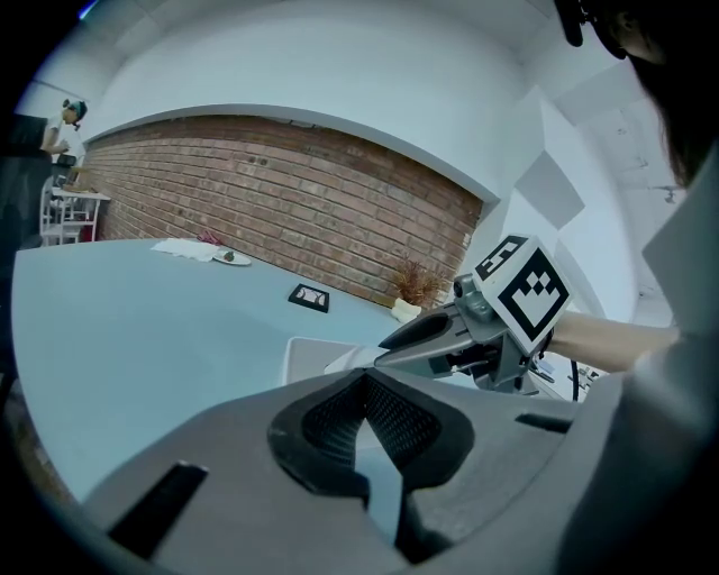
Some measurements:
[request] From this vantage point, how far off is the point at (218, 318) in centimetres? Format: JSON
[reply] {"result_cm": 24.5}
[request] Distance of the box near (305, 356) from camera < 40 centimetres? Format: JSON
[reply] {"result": true}
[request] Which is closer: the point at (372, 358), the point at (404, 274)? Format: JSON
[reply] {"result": "point at (372, 358)"}
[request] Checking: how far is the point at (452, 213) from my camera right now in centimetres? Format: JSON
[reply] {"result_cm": 72.6}
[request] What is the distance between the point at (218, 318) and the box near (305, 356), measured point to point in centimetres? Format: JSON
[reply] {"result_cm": 18.6}
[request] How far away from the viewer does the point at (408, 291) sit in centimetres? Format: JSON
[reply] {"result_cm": 62.6}
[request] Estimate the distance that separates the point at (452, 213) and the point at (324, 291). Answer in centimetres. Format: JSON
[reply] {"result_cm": 69.2}
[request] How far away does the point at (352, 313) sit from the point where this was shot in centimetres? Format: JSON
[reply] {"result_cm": 54.0}
